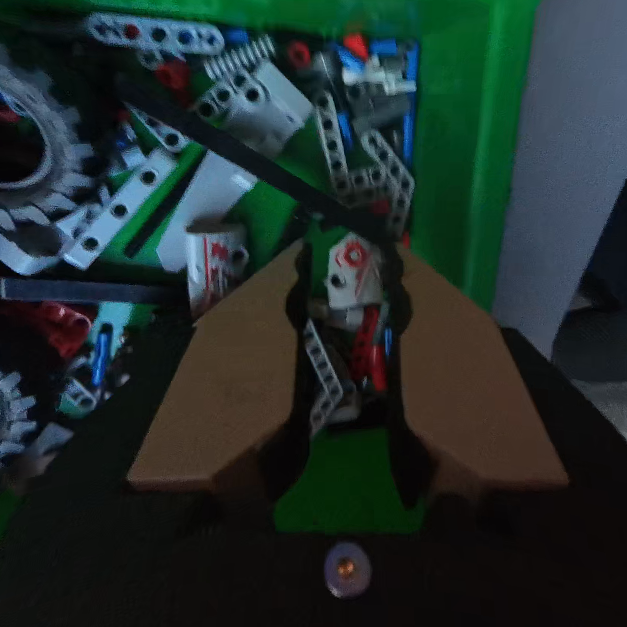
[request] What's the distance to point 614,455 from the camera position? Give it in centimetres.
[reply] 6.4
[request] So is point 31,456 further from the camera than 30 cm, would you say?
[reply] no
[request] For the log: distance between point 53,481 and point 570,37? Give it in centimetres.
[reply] 24.2
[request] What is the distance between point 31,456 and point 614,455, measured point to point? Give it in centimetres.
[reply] 20.5
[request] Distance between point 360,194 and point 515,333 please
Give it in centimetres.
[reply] 10.0
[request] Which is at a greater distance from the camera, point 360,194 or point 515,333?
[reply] point 360,194
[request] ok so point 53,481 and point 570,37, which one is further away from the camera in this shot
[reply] point 570,37
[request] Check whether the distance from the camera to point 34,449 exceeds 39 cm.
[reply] no
